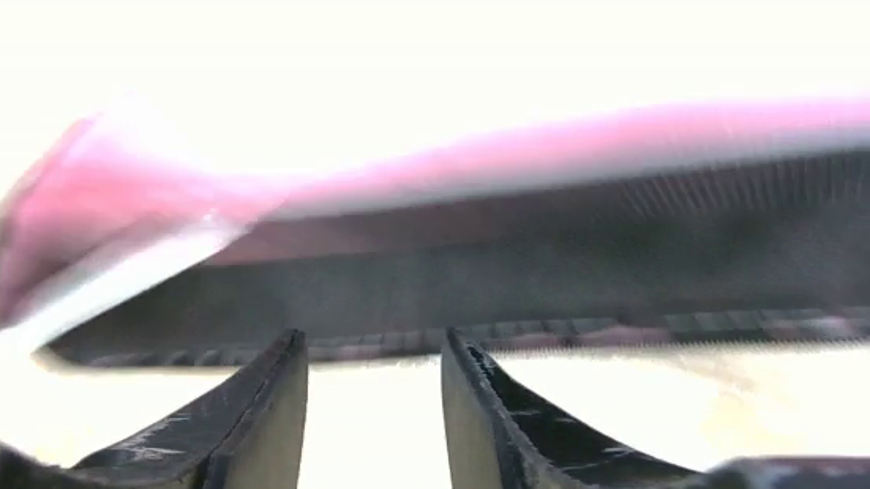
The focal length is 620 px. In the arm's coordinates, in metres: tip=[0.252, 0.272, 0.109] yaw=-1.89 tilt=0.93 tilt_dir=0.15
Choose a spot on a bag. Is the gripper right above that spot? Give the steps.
Bag: pixel (491, 243)
Going straight down, the gripper lands at: (506, 299)
Error right in the picture ≈ -0.006 m
Error up in the picture ≈ 0.020 m
Picture right, in the arm's axes = (cos(yaw), sin(yaw)) = (cos(-1.89), sin(-1.89)) = (-0.314, -0.949)
Picture up, in the arm's axes = (-sin(yaw), cos(yaw)) = (0.949, -0.314)
Move = error right · picture right + error up · picture up = -0.006 · (-0.314, -0.949) + 0.020 · (0.949, -0.314) = (0.021, -0.001) m
New position = tip + move = (0.252, 0.272) + (0.021, -0.001) = (0.273, 0.271) m
Distance to move = √(0.021² + (-0.001)²) = 0.021 m
Lined up (within 0.02 m)? 0.021 ≥ 0.02, so no
